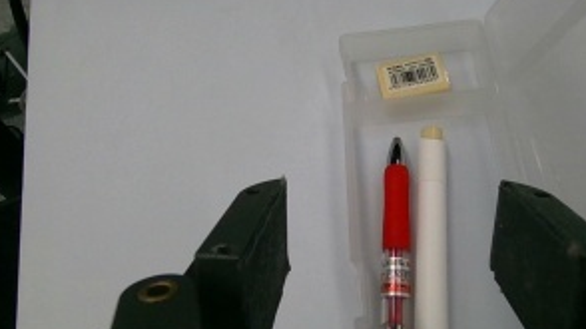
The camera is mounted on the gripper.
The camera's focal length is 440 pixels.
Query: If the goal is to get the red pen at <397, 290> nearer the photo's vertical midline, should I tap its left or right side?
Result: right
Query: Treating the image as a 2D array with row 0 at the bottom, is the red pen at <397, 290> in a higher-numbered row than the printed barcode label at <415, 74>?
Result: no
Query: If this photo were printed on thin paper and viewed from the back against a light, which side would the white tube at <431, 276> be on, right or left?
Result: left
